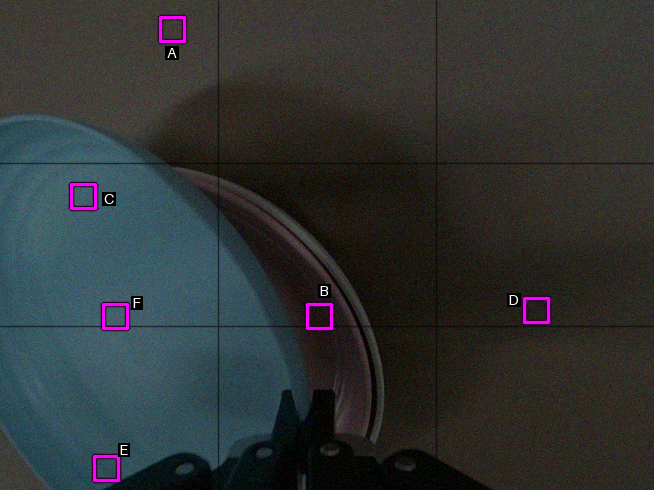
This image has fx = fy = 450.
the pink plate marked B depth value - 20.7 centimetres
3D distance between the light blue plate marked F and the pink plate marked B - 9.3 centimetres
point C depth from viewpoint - 18.5 centimetres
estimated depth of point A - 20.6 centimetres
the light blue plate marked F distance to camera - 20.8 centimetres
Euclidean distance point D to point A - 20.4 centimetres
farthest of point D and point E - point E
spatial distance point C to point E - 13.6 centimetres
